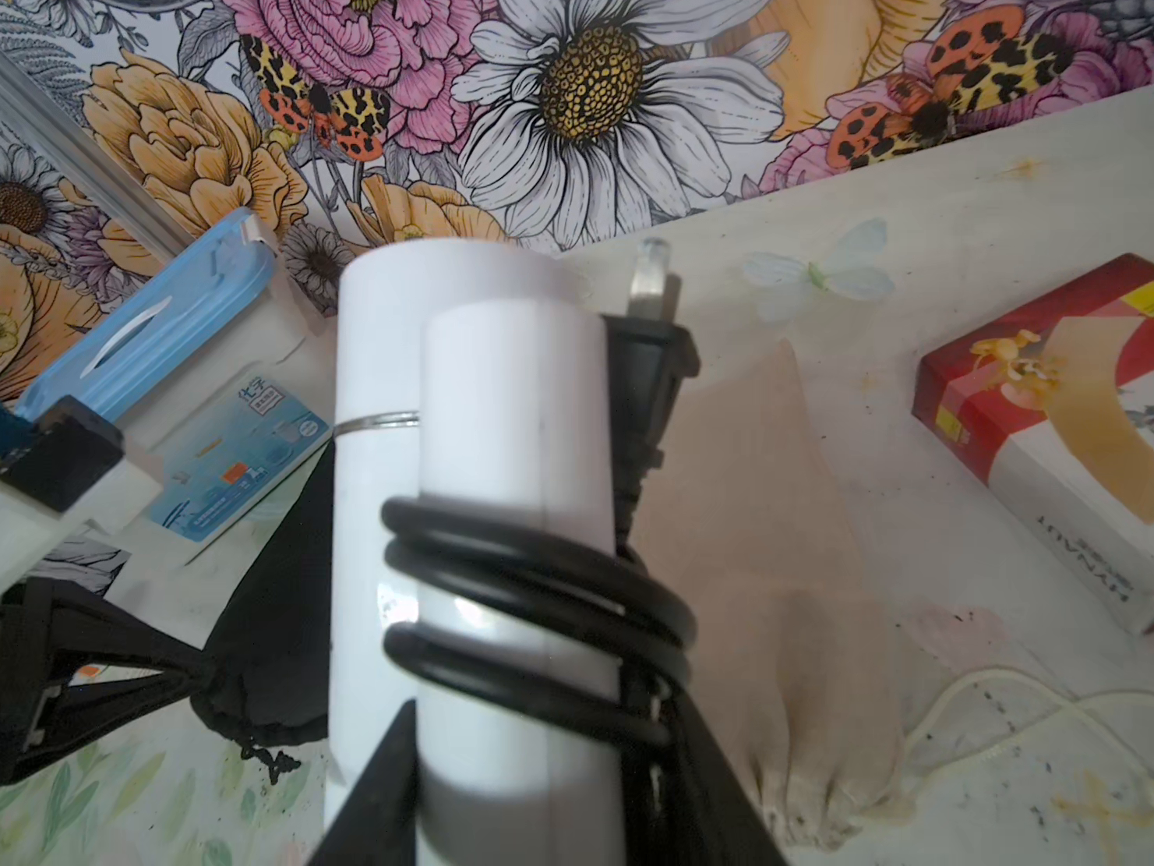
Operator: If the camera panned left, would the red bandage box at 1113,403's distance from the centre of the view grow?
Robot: yes
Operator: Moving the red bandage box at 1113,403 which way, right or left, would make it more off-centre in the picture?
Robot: right
